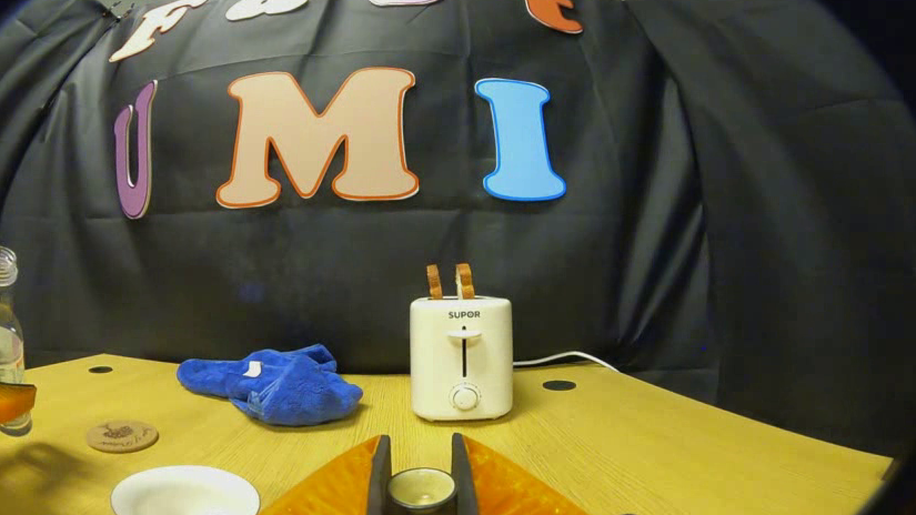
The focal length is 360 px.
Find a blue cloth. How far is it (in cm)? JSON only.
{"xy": [298, 394], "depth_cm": 40.5}
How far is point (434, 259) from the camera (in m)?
0.660
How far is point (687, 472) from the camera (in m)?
0.213
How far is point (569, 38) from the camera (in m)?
0.657
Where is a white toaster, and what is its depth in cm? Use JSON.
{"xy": [461, 327], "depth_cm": 42.3}
